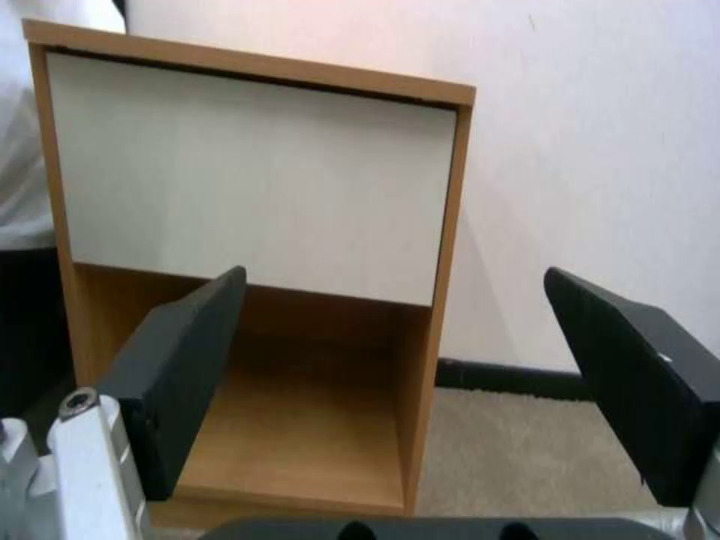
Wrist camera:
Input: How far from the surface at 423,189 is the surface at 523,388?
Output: Measured in 3D, the distance from the surface at 523,388 to the surface at 423,189 is 22.7 inches.
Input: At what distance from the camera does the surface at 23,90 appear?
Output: The estimated depth of the surface at 23,90 from the camera is 14.4 inches.
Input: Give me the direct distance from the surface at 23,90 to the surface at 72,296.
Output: The estimated distance from the surface at 72,296 to the surface at 23,90 is 6.3 inches.
